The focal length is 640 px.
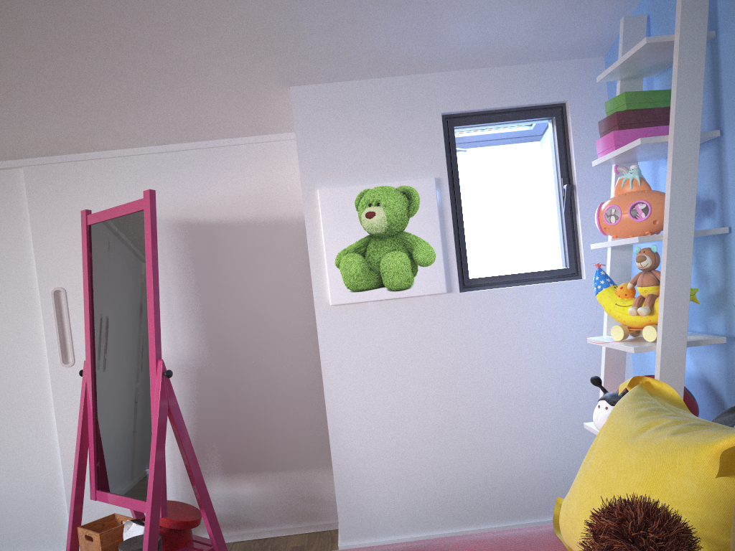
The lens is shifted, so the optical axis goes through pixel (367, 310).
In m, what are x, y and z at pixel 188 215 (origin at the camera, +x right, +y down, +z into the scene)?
(-0.78, -0.41, 2.76)

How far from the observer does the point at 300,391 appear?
281cm

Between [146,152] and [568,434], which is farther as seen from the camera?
[146,152]

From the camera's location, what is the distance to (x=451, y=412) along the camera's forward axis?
2.47m

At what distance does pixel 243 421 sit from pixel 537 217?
4.98 ft

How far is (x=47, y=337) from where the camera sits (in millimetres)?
2755

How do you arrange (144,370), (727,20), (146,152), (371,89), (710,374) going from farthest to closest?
(146,152) → (371,89) → (144,370) → (710,374) → (727,20)

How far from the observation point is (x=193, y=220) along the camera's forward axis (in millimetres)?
2763

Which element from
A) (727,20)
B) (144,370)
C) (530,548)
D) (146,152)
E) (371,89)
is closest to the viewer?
(530,548)

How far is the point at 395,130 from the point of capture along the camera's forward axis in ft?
7.93

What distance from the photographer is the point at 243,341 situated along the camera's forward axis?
110 inches

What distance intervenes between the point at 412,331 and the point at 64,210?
159 cm

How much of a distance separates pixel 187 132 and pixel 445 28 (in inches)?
45.2

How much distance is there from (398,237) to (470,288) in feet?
1.16

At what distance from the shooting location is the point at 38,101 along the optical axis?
7.55 feet

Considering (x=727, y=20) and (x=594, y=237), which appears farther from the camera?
(x=594, y=237)

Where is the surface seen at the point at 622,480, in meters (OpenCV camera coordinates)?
(0.43, 0.29, 1.07)

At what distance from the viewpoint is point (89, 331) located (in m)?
2.49

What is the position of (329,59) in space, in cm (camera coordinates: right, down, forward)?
(-13, -89, 225)

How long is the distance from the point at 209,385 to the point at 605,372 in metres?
1.64

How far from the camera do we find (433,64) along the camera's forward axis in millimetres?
2356

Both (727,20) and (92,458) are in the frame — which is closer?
(727,20)

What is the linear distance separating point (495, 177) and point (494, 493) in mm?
1242
